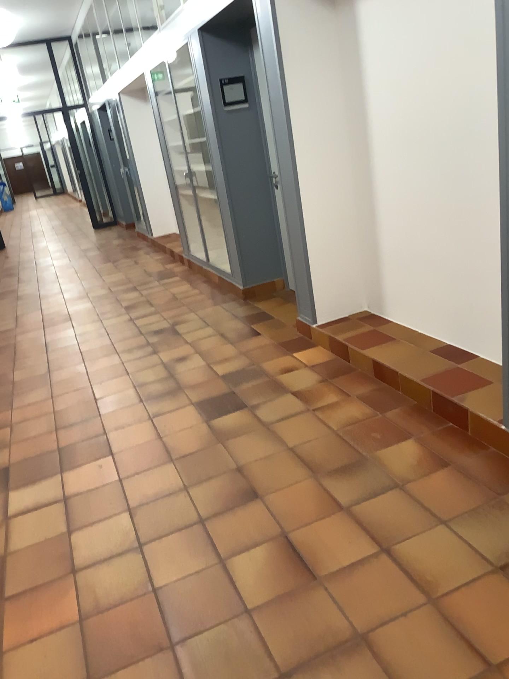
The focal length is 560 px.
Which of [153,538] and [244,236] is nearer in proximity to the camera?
[153,538]

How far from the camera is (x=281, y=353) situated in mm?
3662

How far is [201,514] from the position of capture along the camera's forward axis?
226 cm

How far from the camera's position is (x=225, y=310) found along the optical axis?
4.74 metres

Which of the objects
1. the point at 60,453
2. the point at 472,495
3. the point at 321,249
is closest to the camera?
the point at 472,495

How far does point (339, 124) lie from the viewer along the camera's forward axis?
341 centimetres

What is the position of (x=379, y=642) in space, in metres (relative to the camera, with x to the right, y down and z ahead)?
(0.35, 0.87, 1.58)

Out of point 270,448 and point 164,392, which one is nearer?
point 270,448

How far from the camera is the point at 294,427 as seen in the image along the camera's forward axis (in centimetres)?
277

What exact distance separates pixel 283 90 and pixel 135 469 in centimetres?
226

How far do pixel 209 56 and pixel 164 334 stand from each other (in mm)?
2221

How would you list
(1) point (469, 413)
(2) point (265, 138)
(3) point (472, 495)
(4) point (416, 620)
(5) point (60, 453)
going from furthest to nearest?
1. (2) point (265, 138)
2. (5) point (60, 453)
3. (1) point (469, 413)
4. (3) point (472, 495)
5. (4) point (416, 620)

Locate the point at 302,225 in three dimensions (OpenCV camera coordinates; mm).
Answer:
(308, -671, 3547)

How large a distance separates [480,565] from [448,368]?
1190 mm

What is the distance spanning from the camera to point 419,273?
3.19 m

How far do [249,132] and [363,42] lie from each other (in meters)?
1.69

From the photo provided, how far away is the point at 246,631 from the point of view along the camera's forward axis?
1680 mm

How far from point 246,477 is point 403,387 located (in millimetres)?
985

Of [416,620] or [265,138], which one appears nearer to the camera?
[416,620]

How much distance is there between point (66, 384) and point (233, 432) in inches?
61.4

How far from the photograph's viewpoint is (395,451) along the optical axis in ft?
7.97

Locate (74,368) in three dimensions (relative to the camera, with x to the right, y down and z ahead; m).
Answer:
(-1.30, 0.27, 4.10)

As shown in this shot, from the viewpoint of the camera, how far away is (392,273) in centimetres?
345
